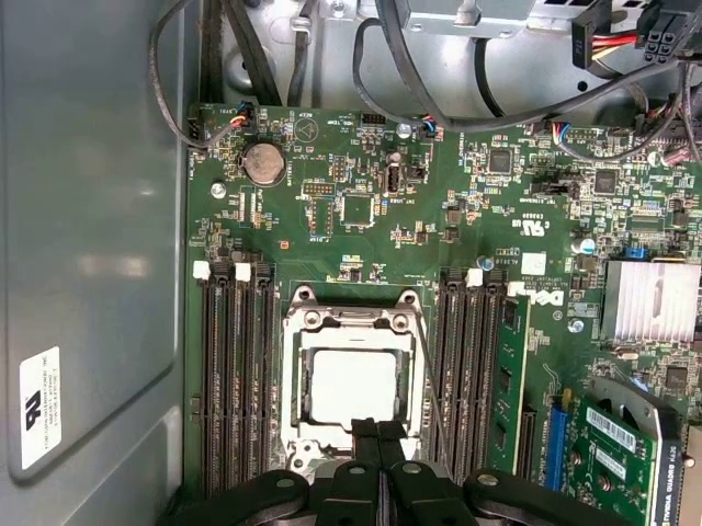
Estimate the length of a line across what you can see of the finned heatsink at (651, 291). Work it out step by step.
Actual span ~ 4.1 cm
Edges: (650, 340), (653, 263)
Span in the image = sqrt((653 - 650)**2 + (340 - 263)**2) = 77 px
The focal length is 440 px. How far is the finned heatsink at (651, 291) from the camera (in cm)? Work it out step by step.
Distance from the camera = focal length * actual span / span in the image = 440 * 4.1 / 77 = 23.4 cm
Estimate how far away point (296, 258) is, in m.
0.229
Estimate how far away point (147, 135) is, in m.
0.183
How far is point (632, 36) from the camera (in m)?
0.177
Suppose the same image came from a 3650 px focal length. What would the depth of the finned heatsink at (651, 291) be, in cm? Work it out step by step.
Distance from the camera = focal length * actual span / span in the image = 3650 * 4.1 / 77 = 194.4 cm
